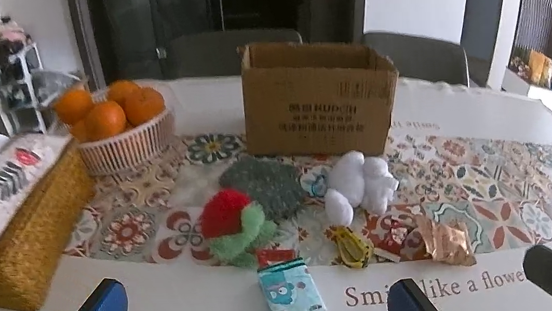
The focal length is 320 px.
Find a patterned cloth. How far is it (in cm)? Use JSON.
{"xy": [515, 195], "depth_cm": 42.5}
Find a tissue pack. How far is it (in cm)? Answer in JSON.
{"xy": [296, 305], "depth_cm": 29.7}
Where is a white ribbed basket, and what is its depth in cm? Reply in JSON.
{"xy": [126, 150], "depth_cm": 49.3}
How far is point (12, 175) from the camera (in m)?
0.31
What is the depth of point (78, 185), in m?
0.44
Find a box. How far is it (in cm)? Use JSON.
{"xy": [311, 99], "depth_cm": 45.2}
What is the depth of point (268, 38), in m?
0.78
